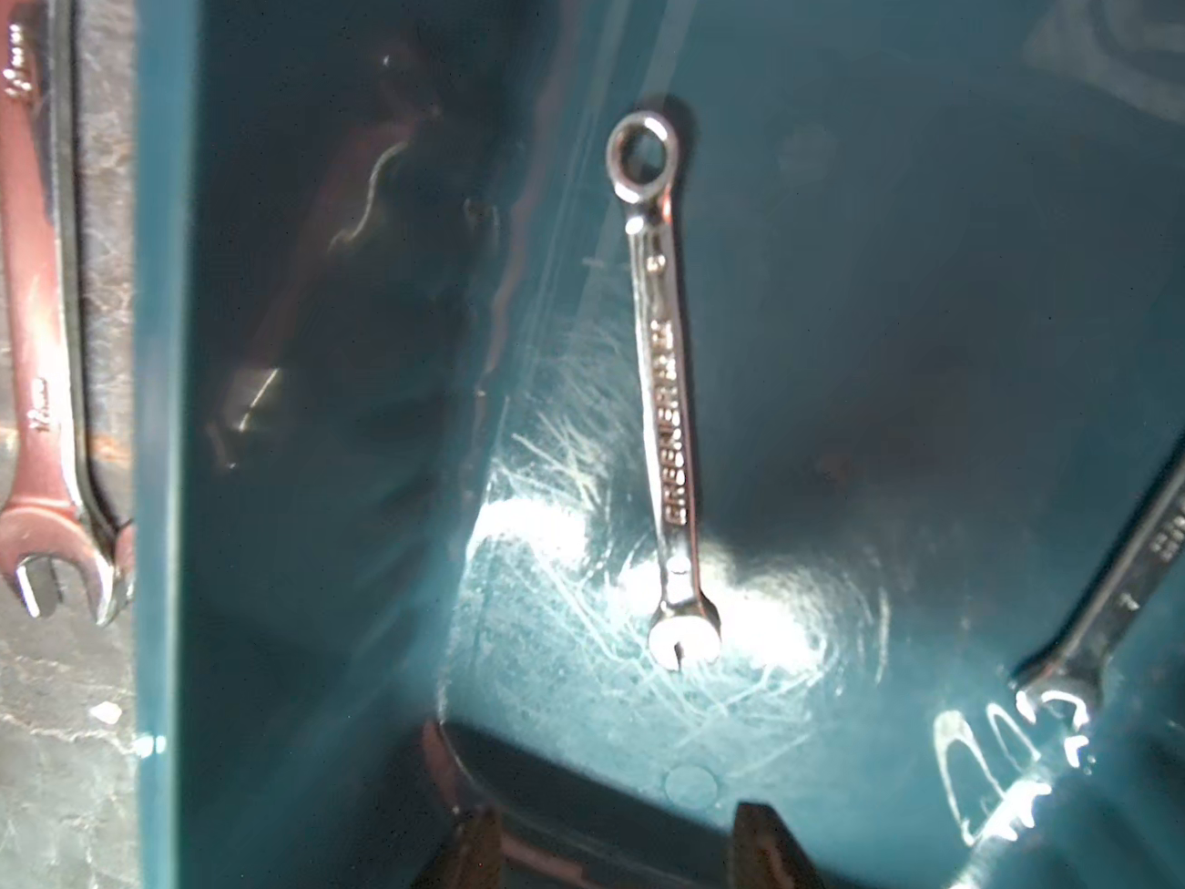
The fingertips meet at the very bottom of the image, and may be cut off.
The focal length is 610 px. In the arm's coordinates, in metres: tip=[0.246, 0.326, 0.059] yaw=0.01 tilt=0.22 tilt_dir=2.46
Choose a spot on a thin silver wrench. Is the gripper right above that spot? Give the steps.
Thin silver wrench: at (50, 523)
Where the gripper would land: (647, 677)
Gap right in the picture ≈ -0.150 m
Gap up in the picture ≈ 0.024 m
Picture right, in the arm's axes = (cos(yaw), sin(yaw)) = (cos(0.01), sin(0.01)) = (1.000, 0.010)
Picture up, in the arm's axes = (-sin(yaw), cos(yaw)) = (-0.010, 1.000)
Move = gap right × picture right + gap up × picture up = -0.150 × (1.000, 0.010) + 0.024 × (-0.010, 1.000) = (-0.150, 0.022) m
New position = tip + move = (0.246, 0.326) + (-0.150, 0.022) = (0.096, 0.348) m
Distance to move = √((-0.150)² + 0.022²) = 0.152 m
Lined up (within 0.02 m)? 0.152 ≥ 0.02, so no
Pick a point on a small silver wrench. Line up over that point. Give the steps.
Small silver wrench: at (688, 626)
Where the gripper would land: (647, 677)
Gap right in the picture ≈ 0.008 m
Gap up in the picture ≈ 0.013 m
Picture right, in the arm's axes = (cos(yaw), sin(yaw)) = (cos(0.01), sin(0.01)) = (1.000, 0.010)
Picture up, in the arm's axes = (-sin(yaw), cos(yaw)) = (-0.010, 1.000)
Move = gap right × picture right + gap up × picture up = 0.008 × (1.000, 0.010) + 0.013 × (-0.010, 1.000) = (0.008, 0.013) m
New position = tip + move = (0.246, 0.326) + (0.008, 0.013) = (0.254, 0.339) m
Distance to move = √(0.008² + 0.013²) = 0.015 m
Lined up before moving (within 0.02 m)? 0.015 < 0.02, so yes
